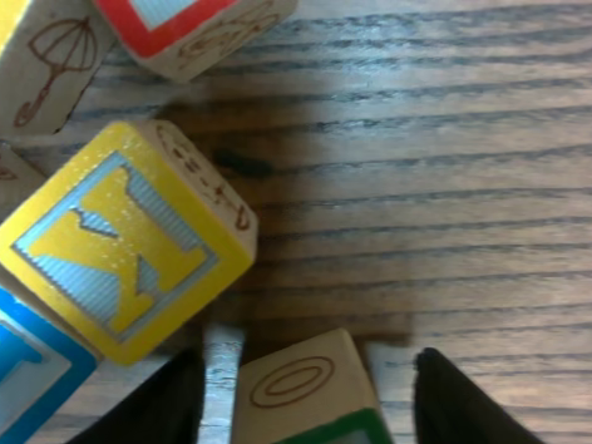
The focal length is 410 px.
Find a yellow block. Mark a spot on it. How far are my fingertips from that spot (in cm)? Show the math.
Where the fingertips would meet: at (299, 371), depth ≈ 9.5 cm
Yellow block: at (117, 243), depth ≈ 6.4 cm
Ahead = object depth - fingertip depth = 6.4 - 9.5 = -3.1 cm
Right of the fingertips ≈ -2.8 cm
Down from the fingertips ≈ -3.1 cm
Total distance = sqrt(ahead^2 + right^2 + down^2) = sqrt((-3.1)^2 + (-2.8)^2 + (-3.1)^2) = 5.2 cm
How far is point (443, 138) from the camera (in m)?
0.10
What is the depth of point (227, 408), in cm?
10.8
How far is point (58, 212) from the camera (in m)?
0.06
